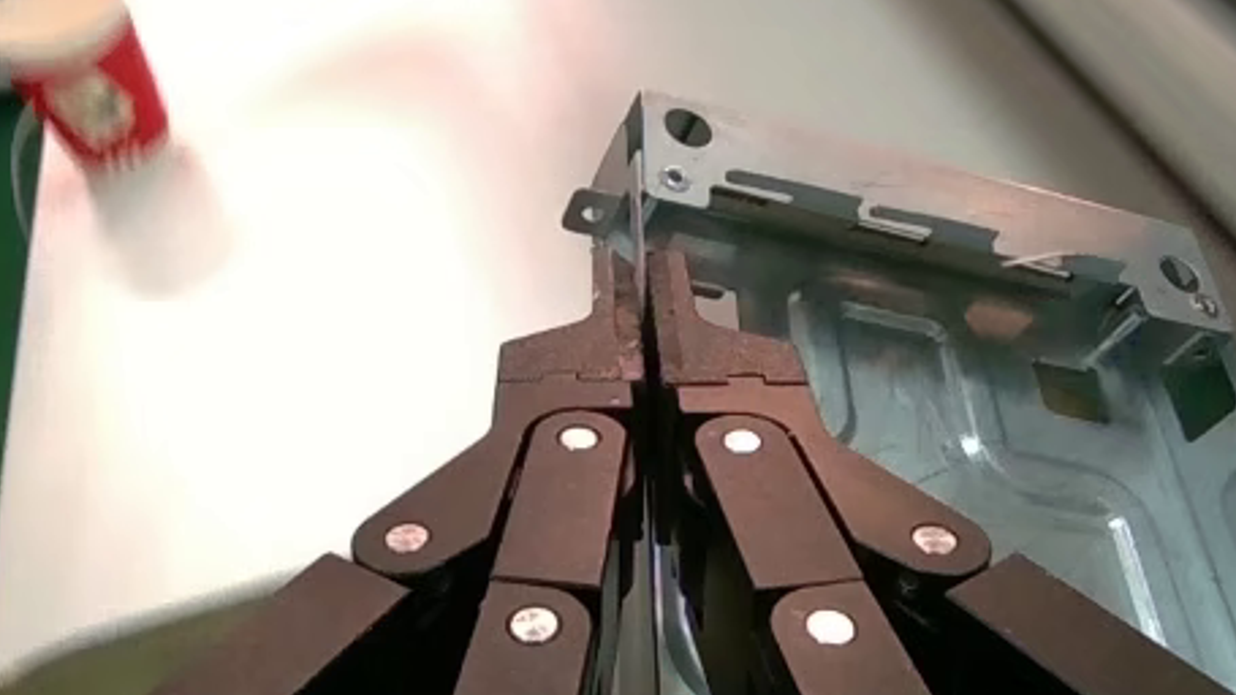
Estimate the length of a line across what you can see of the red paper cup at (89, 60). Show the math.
Physical size ~ 7.0 cm
Edges: (17, 84), (139, 45)
Size in pixels = sqrt((139 - 17)**2 + (84 - 45)**2) = 128 px
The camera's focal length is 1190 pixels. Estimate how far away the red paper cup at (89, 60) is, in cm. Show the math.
Distance from the camera = focal length * physical size / size in pixels = 1190 * 7.0 / 128 = 65.1 cm
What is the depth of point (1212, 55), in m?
0.312
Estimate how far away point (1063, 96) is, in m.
0.625
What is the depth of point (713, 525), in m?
0.109
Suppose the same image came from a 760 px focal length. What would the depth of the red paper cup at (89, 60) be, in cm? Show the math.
Distance from the camera = focal length * physical size / size in pixels = 760 * 7.0 / 128 = 41.6 cm
